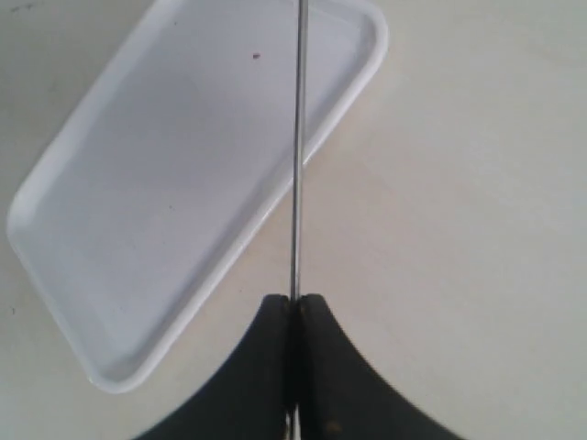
Depth estimate for pixel (149,87), please. [centimeters] A rough figure will do. Answer in JSON.
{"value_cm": 32}
Pixel (548,418) or pixel (467,248): which one is nearer the camera? Answer in JSON.
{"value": "pixel (548,418)"}
What depth would a depth sensor at the camera report for pixel (146,30)? [centimeters] A rough figure will do. Answer in JSON.
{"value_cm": 34}
Who's closer to the camera, pixel (58,80) or pixel (355,16)? Answer in JSON.
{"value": "pixel (355,16)"}
Checking: how far is pixel (349,184) from my camera right now? [centimeters] A rough figure will do. Answer in JSON.
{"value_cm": 23}
